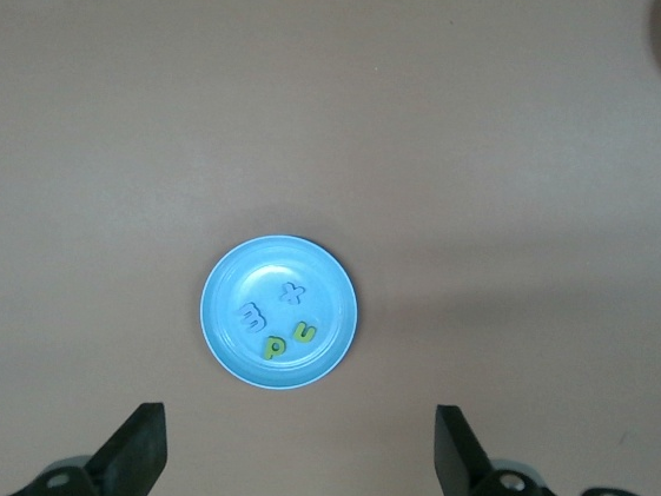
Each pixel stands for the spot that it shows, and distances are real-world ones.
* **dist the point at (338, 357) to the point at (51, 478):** 19 in
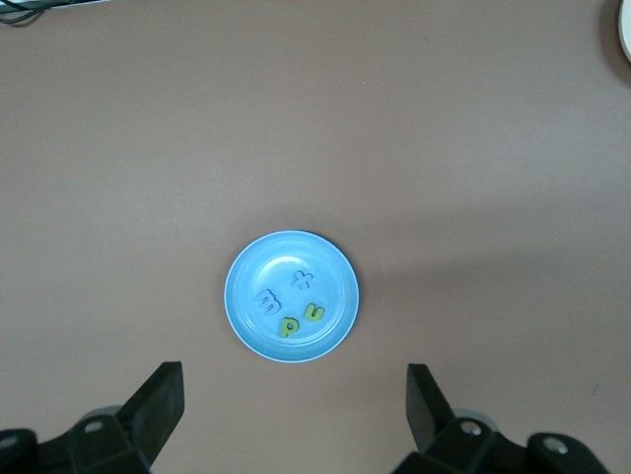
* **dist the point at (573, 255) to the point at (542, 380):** 8 in
